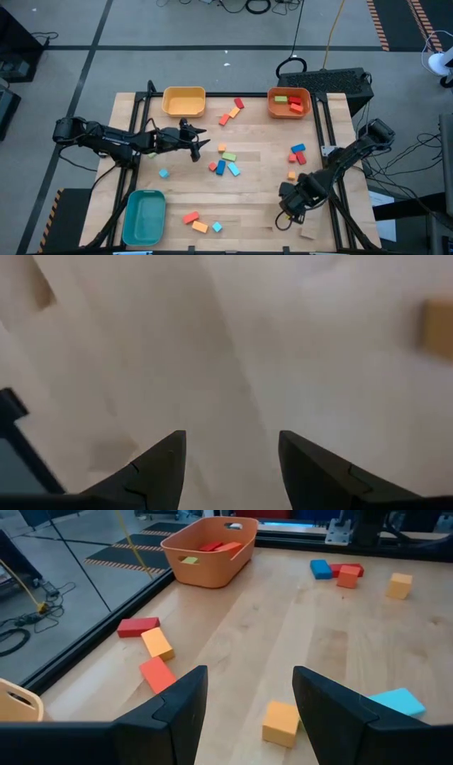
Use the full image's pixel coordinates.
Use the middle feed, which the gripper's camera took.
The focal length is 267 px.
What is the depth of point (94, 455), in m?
0.215
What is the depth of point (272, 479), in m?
0.203
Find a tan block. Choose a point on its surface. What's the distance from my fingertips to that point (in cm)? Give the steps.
Where the fingertips would meet: pixel (232, 440), depth ≈ 10.9 cm
Tan block: pixel (444, 328), depth ≈ 13.7 cm
Ahead = object depth − fingertip depth = 13.7 − 10.9 = 2.8 cm
Right of the fingertips ≈ 11.3 cm
Down from the fingertips ≈ -5.3 cm
Distance = √(ahead² + right² + down²) = √(2.8² + 11.3² + (-5.3)²) = 12.8 cm
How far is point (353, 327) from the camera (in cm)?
15.3
